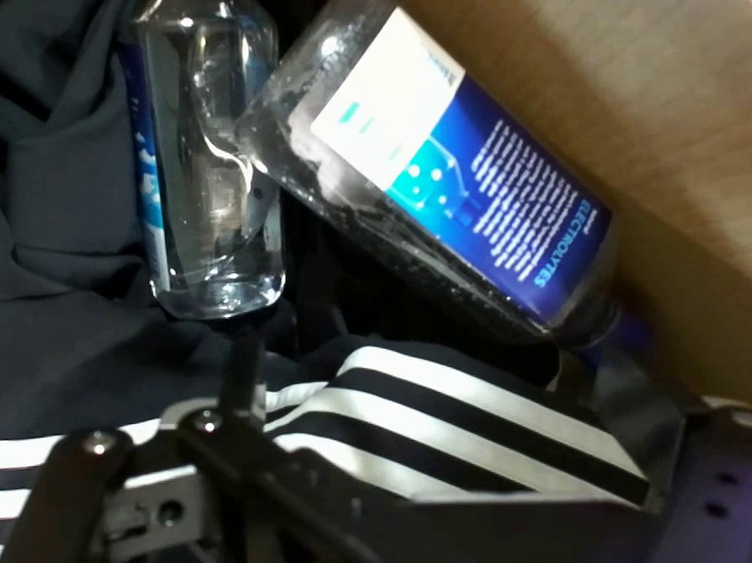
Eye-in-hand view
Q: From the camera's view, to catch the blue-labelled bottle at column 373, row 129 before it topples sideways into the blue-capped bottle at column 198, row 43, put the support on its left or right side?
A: Left
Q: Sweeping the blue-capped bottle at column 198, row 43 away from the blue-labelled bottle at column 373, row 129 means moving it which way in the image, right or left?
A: Left
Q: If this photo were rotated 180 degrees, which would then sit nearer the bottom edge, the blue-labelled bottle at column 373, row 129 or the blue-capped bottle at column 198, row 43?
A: The blue-capped bottle
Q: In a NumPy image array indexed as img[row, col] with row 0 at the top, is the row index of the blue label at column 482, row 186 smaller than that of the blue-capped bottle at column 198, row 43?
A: No
